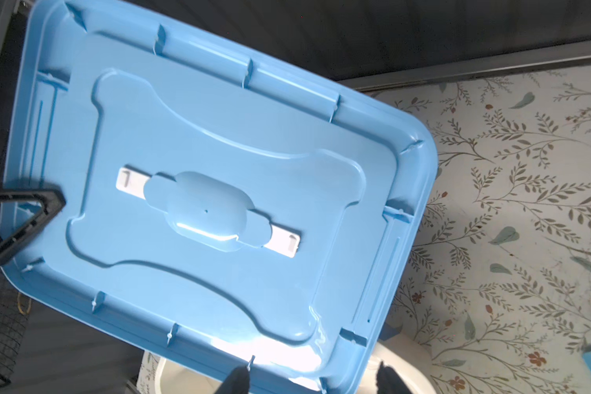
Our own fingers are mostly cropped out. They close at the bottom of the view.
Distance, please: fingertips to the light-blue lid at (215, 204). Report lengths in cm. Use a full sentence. The light-blue lid at (215, 204) sits 14.3 centimeters from the gripper's fingertips.
